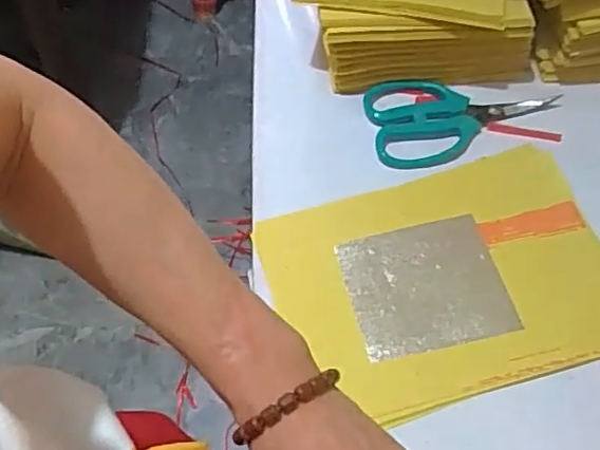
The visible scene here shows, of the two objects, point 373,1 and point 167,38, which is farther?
point 167,38

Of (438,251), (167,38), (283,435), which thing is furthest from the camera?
(167,38)

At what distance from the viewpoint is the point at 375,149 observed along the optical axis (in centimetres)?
49.5

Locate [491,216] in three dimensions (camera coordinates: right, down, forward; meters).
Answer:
(0.138, -0.006, 0.458)

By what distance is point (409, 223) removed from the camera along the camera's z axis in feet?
1.488

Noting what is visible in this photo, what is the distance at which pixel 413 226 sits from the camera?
1.486 ft

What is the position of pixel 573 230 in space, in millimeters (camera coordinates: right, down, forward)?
(194, 4, 452)

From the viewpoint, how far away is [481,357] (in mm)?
401

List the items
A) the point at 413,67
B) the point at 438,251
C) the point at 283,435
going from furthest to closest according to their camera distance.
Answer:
1. the point at 413,67
2. the point at 438,251
3. the point at 283,435

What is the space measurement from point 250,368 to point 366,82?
0.290m

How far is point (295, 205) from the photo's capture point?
47.3cm

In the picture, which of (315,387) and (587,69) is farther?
(587,69)

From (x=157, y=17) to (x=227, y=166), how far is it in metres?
0.647

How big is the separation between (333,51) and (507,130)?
0.501 feet

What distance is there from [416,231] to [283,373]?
0.579 ft

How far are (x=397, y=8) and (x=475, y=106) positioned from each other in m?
0.102

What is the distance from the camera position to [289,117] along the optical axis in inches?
20.29

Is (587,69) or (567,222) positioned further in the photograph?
(587,69)

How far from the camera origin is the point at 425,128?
50.1cm

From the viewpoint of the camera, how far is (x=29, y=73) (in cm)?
30.7

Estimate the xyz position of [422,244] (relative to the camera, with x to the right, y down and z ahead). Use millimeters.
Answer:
(86, 14, 446)

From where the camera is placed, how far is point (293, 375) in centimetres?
31.9

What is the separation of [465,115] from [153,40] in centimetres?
150.6
